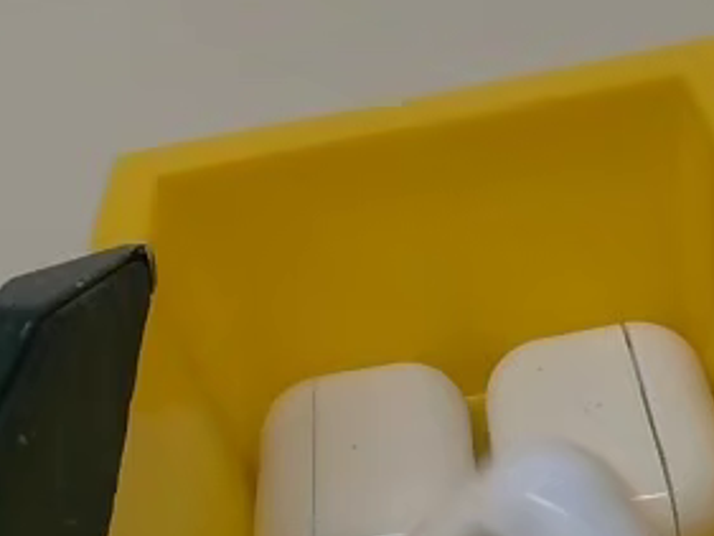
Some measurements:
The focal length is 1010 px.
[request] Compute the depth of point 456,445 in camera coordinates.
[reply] 19.1 cm
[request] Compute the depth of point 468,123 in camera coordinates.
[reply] 17.1 cm
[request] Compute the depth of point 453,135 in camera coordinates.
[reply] 17.3 cm
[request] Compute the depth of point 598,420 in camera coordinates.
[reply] 18.0 cm
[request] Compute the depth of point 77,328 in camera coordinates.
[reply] 8.0 cm
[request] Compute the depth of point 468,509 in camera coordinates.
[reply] 16.7 cm
